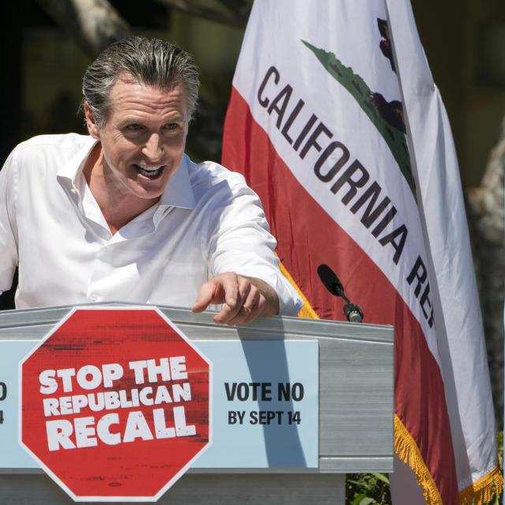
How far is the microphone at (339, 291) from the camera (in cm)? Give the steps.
Edges: (321, 264), (360, 322)
True size across the view ≈ 16.9 cm
Size in the image = √((360 − 321)² + (322 − 264)²) = 70 px
Focal length ≈ 3310 px
Distance = focal length × true size / size in the image = 3310 × 16.9 / 70 = 799.1 cm
